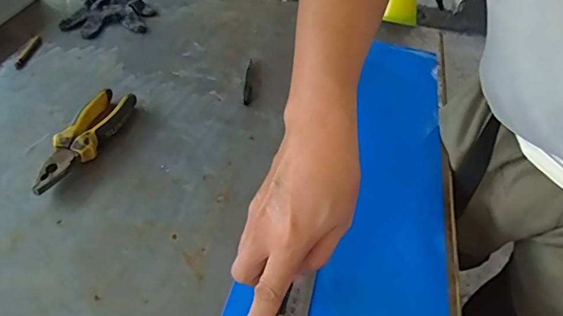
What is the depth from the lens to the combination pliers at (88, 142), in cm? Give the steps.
Edges: (32, 190), (132, 93)
Real span across the line of sight ≈ 17.1 cm
Span in pixels = √((132 - 32)² + (190 - 93)²) = 139 px
Focal length ≈ 440 px
Distance from the camera = focal length · real span / span in pixels = 440 · 17.1 / 139 = 54.1 cm
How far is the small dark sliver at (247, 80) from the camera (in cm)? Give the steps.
Edges: (250, 59), (246, 106)
Real span across the line of sight ≈ 7.3 cm
Span in pixels = √((250 - 246)² + (106 - 59)²) = 47 px
Distance from the camera = focal length · real span / span in pixels = 440 · 7.3 / 47 = 68.3 cm
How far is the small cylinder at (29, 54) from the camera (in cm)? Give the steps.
Edges: (40, 35), (15, 68)
Real span across the line of sight ≈ 6.5 cm
Span in pixels = √((40 - 15)² + (68 - 35)²) = 41 px
Distance from the camera = focal length · real span / span in pixels = 440 · 6.5 / 41 = 69.8 cm
